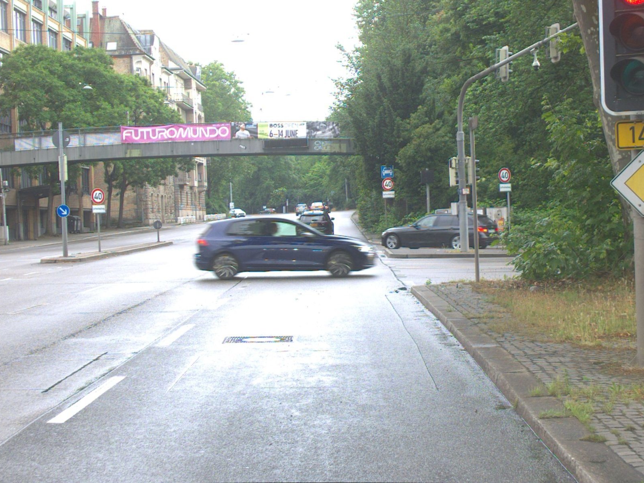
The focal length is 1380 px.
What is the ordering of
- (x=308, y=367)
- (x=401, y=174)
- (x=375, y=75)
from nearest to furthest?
(x=308, y=367) < (x=401, y=174) < (x=375, y=75)

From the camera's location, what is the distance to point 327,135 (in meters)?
76.3

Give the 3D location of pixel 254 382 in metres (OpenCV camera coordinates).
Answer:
(-0.60, 1.24, 12.16)

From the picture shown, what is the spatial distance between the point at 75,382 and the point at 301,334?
16.5ft

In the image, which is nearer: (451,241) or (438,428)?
(438,428)

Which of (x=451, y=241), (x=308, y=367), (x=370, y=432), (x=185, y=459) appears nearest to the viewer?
(x=185, y=459)

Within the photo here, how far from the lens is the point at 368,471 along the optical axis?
805 centimetres

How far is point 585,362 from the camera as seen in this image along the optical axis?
12.5 metres

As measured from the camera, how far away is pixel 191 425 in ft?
32.1

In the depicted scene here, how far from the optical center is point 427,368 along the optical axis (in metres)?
13.2

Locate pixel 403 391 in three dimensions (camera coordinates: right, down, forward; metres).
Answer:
(0.69, 1.26, 11.64)

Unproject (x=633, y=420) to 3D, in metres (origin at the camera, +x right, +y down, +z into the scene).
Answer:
(2.08, 1.19, 9.21)

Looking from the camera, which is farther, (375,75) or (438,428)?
(375,75)

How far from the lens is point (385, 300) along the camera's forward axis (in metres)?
23.5

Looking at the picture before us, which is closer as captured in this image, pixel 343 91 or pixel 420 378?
pixel 420 378

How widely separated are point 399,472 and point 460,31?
66423 millimetres

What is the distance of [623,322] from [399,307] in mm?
6333

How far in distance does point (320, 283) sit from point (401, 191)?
3651 centimetres

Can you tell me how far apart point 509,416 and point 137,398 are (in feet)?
10.00

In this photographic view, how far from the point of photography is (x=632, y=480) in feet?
23.9

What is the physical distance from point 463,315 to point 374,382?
6128mm

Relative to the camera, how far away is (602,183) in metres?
24.1

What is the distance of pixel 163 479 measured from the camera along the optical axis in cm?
788
